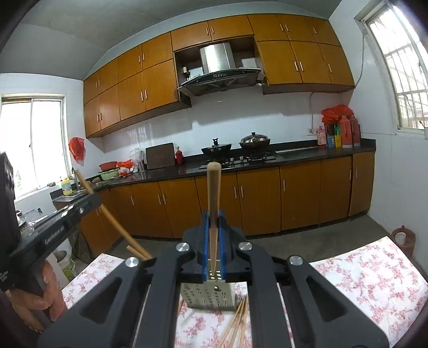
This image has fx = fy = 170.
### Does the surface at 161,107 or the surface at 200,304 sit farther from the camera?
The surface at 161,107.

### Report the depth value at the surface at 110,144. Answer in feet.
7.4 feet.

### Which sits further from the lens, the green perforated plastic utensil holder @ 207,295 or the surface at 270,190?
The surface at 270,190.

